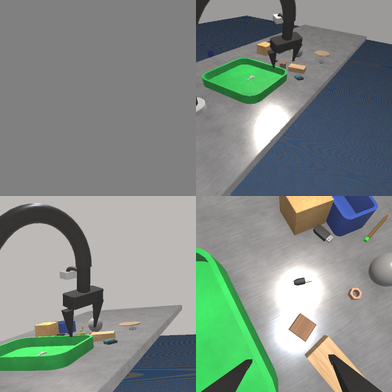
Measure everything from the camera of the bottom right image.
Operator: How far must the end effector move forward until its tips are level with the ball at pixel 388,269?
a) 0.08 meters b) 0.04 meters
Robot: b
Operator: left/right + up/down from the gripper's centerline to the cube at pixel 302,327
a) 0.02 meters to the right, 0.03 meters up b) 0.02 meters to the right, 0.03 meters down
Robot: a
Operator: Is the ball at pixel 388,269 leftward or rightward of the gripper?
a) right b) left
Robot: a
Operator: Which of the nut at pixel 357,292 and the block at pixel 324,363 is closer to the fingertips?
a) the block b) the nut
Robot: a
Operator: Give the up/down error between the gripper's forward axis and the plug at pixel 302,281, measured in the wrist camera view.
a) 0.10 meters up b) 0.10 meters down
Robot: a
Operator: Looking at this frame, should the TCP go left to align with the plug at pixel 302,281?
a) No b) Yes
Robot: a
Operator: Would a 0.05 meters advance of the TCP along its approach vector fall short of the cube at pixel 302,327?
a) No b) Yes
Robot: a
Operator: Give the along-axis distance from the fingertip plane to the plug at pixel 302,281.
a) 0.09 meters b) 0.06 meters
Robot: b
